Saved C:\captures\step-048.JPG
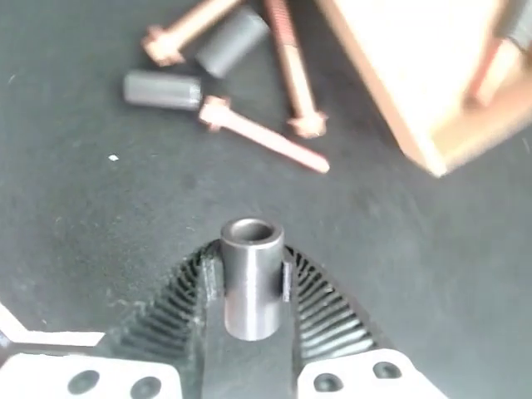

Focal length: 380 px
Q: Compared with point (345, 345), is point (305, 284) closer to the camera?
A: No.
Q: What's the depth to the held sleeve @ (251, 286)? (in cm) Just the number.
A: 11.6
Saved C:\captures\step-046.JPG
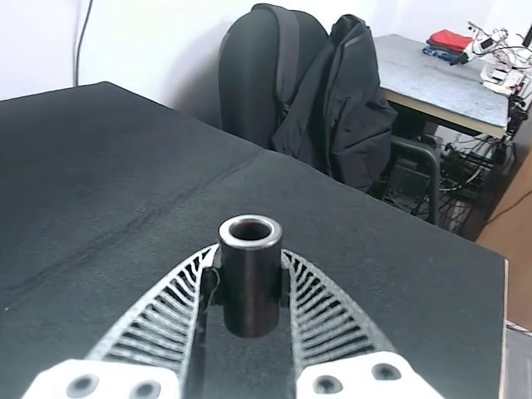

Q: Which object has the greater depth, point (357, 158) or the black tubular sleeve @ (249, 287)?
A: point (357, 158)
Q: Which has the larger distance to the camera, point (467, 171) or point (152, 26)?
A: point (467, 171)
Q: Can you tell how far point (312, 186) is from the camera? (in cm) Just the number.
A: 46.6
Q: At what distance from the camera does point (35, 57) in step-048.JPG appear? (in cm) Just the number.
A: 19.9
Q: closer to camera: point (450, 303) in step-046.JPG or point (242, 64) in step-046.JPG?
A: point (450, 303) in step-046.JPG
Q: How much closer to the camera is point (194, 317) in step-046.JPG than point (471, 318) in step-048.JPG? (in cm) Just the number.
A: 18.6
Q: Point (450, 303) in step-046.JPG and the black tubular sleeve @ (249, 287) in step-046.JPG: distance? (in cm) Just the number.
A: 28.9
